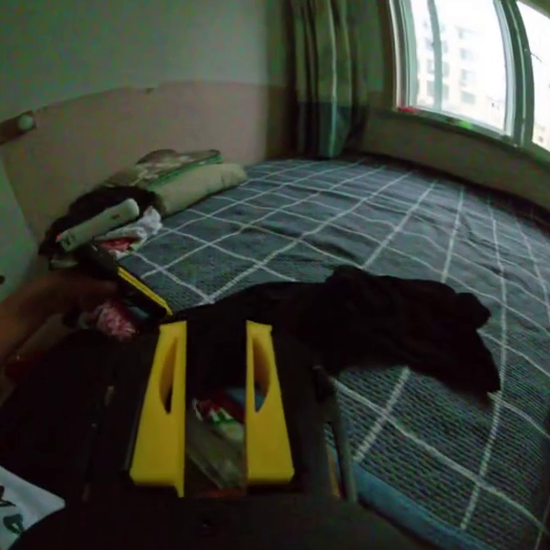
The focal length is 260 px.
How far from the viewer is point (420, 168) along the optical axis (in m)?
1.823

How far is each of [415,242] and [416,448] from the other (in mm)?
675

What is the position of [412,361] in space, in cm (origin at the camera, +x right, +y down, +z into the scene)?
(25.6, 14.3, 41.8)

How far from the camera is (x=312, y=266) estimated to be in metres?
0.655

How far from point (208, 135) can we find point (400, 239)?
4.366 ft

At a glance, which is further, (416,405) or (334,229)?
(334,229)

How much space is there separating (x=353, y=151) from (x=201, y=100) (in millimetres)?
1271

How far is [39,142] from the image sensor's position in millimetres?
762

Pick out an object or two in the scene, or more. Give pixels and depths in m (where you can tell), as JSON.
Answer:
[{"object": "pillow", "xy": [181, 179], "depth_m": 1.031}, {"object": "pants", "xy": [381, 317]}]

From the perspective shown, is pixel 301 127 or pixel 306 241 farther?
pixel 301 127

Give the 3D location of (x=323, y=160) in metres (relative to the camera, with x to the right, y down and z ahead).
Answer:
(0.386, -0.869, 1.891)

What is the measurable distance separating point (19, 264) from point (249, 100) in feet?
5.809

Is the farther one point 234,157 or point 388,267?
point 234,157

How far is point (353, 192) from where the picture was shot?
119.8 cm

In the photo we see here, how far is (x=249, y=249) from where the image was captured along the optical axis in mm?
726

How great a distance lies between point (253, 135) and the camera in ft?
5.937

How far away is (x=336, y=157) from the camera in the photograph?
1.984 meters

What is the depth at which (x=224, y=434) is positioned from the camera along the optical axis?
30.5 centimetres
